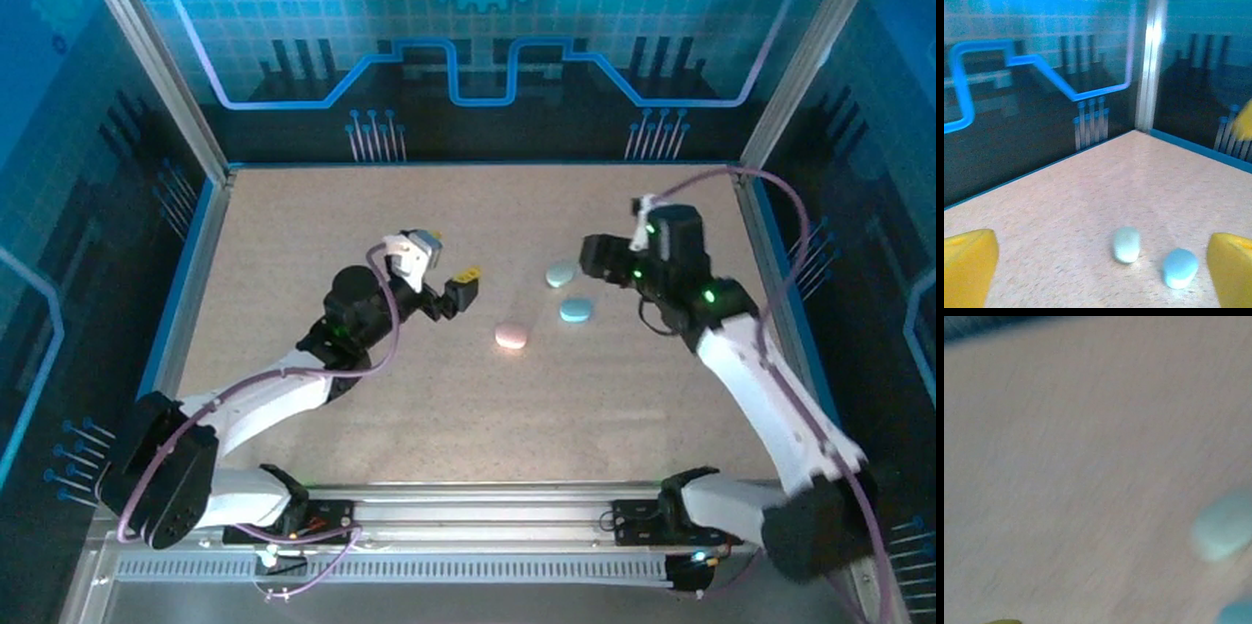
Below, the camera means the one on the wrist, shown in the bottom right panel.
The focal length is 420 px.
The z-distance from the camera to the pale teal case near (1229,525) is 0.31 m.
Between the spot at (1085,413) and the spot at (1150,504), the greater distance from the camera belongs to the spot at (1085,413).
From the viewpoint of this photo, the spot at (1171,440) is 0.40 m away.
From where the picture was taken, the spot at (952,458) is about 0.55 m away.
